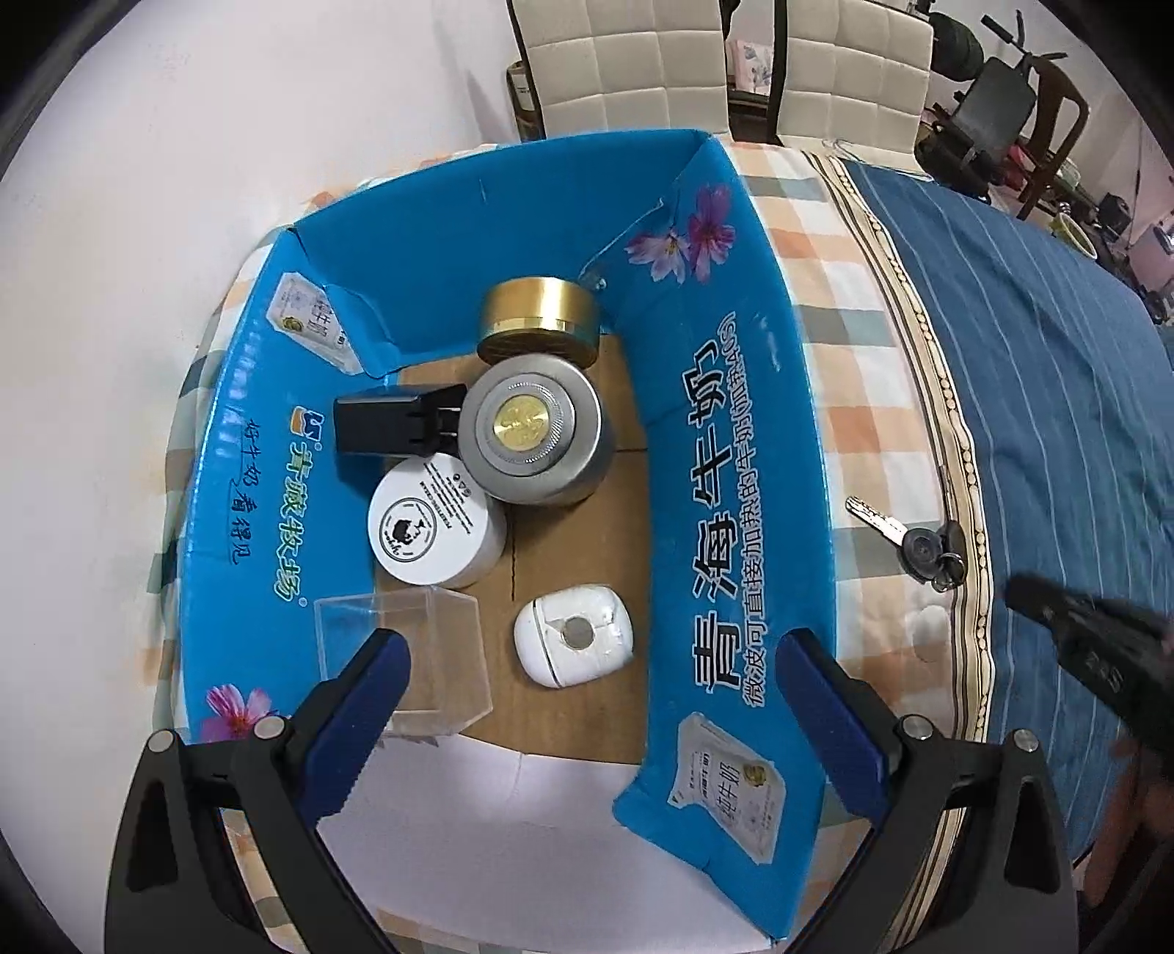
In the real world, how wide is the silver cylinder?
1) 9.6 cm
2) 6.6 cm
3) 13.9 cm
4) 20.1 cm
2) 6.6 cm
How far back from the lens is the silver cylinder?
1) 10.7 cm
2) 17.9 cm
2) 17.9 cm
